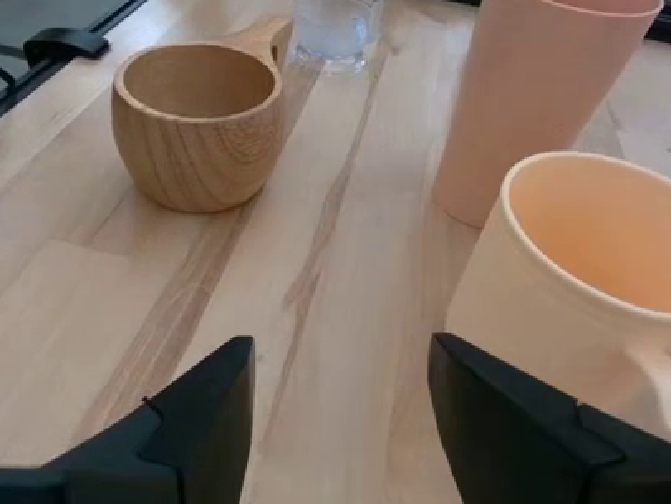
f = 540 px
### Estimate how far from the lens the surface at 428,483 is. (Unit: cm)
about 20.9 cm

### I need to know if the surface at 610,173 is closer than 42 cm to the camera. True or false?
true

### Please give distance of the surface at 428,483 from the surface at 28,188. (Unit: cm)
about 25.9 cm

